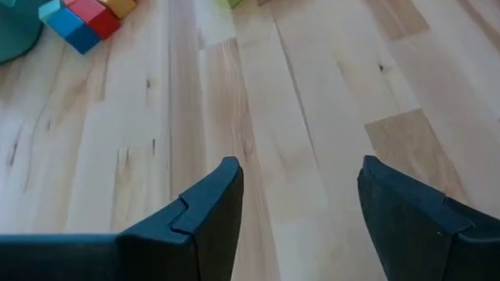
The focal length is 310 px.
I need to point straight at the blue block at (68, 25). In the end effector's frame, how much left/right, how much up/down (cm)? Left by 25.7 centimetres and up by 3.5 centimetres.
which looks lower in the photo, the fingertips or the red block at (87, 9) The fingertips.
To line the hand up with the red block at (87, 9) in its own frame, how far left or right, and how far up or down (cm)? Left by 24.0 centimetres and up by 5.3 centimetres.
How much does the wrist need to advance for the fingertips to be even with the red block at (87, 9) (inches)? 12.3 inches.
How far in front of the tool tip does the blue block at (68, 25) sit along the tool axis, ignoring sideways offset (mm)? 294 millimetres.
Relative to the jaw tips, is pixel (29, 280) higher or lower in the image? Lower.
